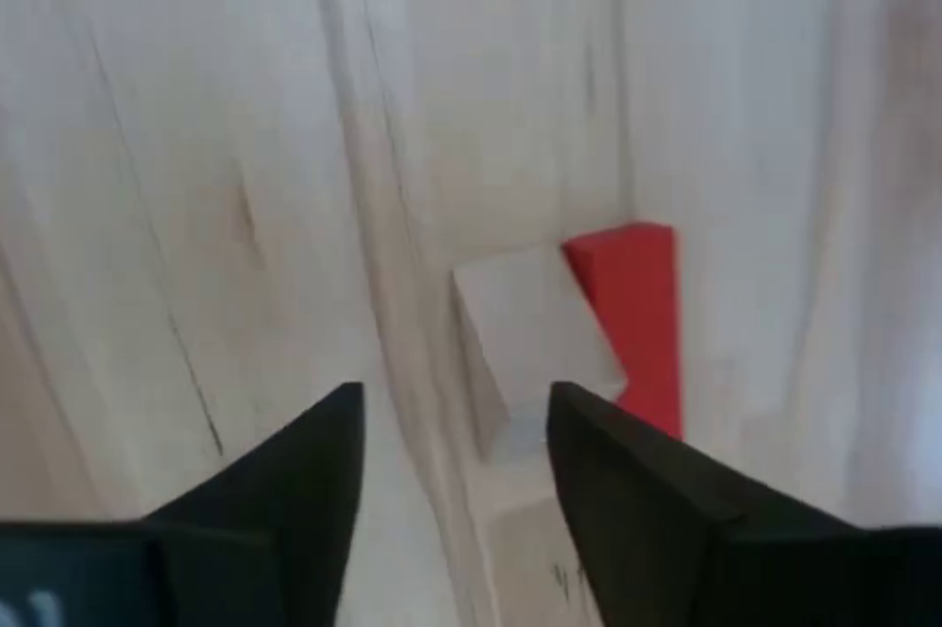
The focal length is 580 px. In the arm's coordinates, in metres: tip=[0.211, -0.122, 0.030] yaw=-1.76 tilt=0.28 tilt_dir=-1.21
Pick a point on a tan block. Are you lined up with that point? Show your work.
Tan block: at (529, 350)
Spot straight below the gripper: (412, 353)
Offset right in the image ~ 0.025 m
Offset up in the image ~ 0.003 m
Image right, in the arm's axes = (cos(yaw), sin(yaw)) = (cos(-1.76), sin(-1.76)) = (-0.188, -0.982)
Image up, in the arm's axes = (-sin(yaw), cos(yaw)) = (0.982, -0.188)
Move = offset right * image right + offset up * image up = 0.025 * (-0.188, -0.982) + 0.003 * (0.982, -0.188) = (-0.002, -0.025) m
Target = tip + move = (0.211, -0.122) + (-0.002, -0.025) = (0.209, -0.147) m
Distance to move = sqrt((-0.002)**2 + (-0.025)**2) = 0.025 m
Lined up (within 0.02 m)? 0.025 >= 0.02, so no
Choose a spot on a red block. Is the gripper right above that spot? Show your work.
Red block: at (631, 316)
Spot straight below the gripper: (412, 353)
Offset right in the image ~ 0.050 m
Offset up in the image ~ 0.010 m
Image right, in the arm's axes = (cos(yaw), sin(yaw)) = (cos(-1.76), sin(-1.76)) = (-0.188, -0.982)
Image up, in the arm's axes = (-sin(yaw), cos(yaw)) = (0.982, -0.188)
Move = offset right * image right + offset up * image up = 0.050 * (-0.188, -0.982) + 0.010 * (0.982, -0.188) = (0.000, -0.051) m
Target = tip + move = (0.211, -0.122) + (0.000, -0.051) = (0.211, -0.173) m
Distance to move = sqrt(0.000**2 + (-0.051)**2) = 0.051 m
Lined up (within 0.02 m)? 0.051 >= 0.02, so no
